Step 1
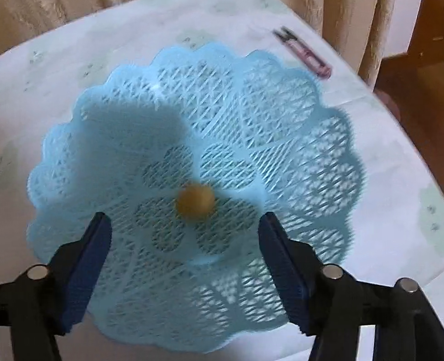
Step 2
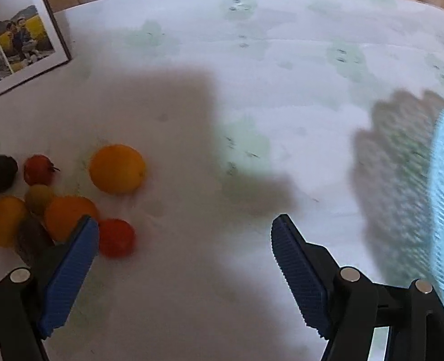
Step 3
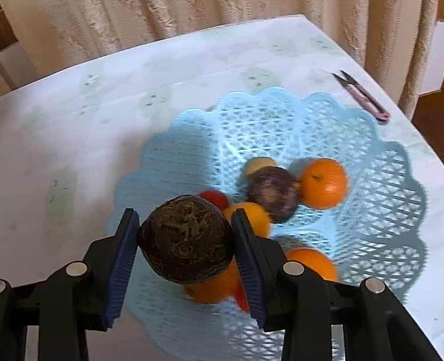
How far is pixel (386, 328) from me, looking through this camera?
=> 5.6 cm from the camera.
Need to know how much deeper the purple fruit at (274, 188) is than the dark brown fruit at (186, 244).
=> Roughly 9.7 cm.
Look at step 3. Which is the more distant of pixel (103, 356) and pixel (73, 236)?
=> Probably pixel (73, 236).
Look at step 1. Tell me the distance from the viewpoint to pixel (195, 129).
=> Around 23.1 cm.
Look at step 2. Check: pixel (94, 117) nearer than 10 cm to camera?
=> no
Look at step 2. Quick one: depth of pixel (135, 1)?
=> It's about 30.3 cm away.
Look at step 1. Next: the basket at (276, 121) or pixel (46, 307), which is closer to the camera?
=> I'd say pixel (46, 307).
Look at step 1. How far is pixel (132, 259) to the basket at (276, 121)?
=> About 14.5 cm.
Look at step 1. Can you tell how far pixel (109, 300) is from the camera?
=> About 13.8 cm.
